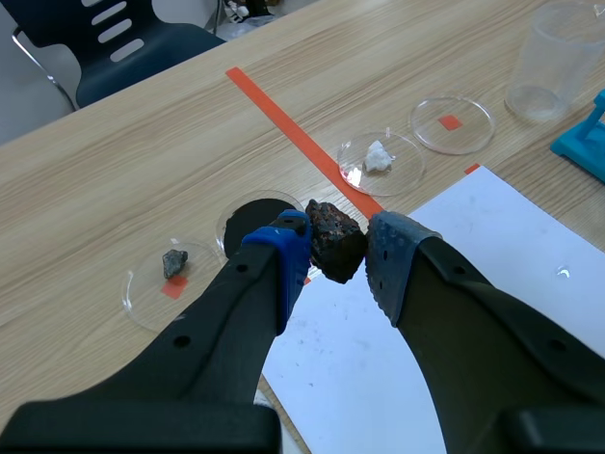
Taking the spot at pixel (245, 325) as the closer one, how much farther is the spot at pixel (522, 196) (mm)? No need to be exact. Digits only.

269

Can you tell how far the spot at pixel (30, 111) is from the camera (mm)? No need to be exact. Digits only.

1144

Please report the distance between the lens and the spot at pixel (79, 373). Report lengths in mm. No need to be exact. Digits only.

306

is the spot at pixel (119, 75) closer than 2000 millimetres to the camera
True or false?

true

Looking at this photo, is the spot at pixel (160, 212) or the spot at pixel (523, 347) farther from where the picture was taken?

spot at pixel (160, 212)

